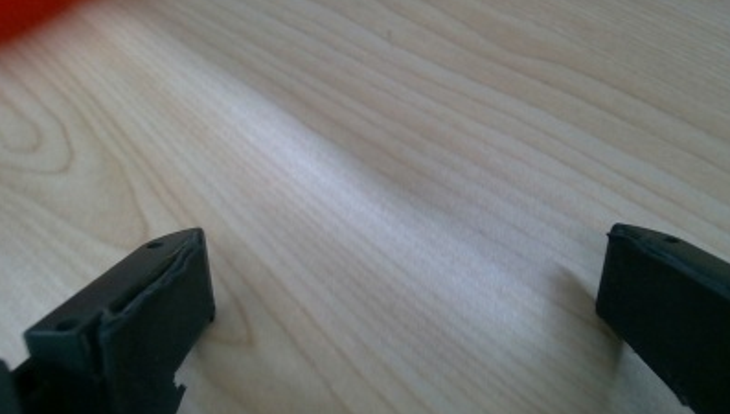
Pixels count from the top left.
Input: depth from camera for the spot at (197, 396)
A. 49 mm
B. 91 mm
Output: B
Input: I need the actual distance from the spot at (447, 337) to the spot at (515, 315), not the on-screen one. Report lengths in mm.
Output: 18 mm
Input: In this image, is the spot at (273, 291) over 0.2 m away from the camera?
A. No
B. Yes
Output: A
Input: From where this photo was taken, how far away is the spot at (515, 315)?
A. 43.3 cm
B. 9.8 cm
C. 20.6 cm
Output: B
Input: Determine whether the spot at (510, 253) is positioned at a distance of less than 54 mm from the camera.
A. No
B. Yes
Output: A
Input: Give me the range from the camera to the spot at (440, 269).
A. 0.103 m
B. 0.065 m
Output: A
